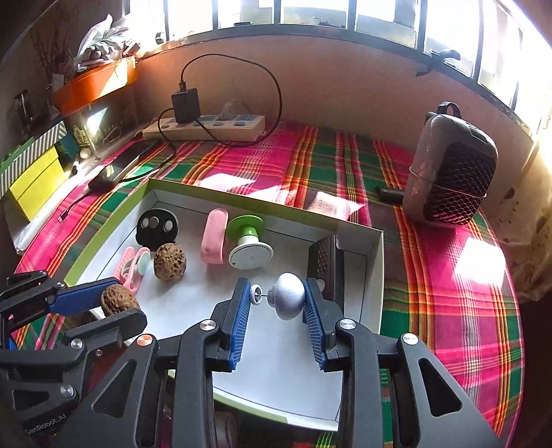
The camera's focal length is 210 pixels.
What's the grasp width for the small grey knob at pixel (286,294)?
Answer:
Just about 1.9 cm.
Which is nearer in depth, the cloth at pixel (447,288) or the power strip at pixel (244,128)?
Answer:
Looks like the cloth.
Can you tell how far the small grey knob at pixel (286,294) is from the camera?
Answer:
About 10.2 cm from the camera.
